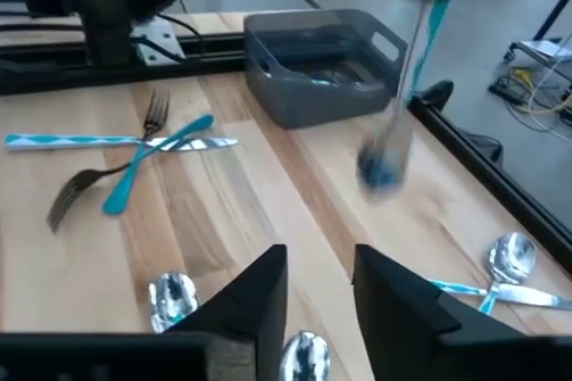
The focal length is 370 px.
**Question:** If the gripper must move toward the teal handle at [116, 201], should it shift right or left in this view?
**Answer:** Left.

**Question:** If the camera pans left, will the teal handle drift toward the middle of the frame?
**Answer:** Yes.

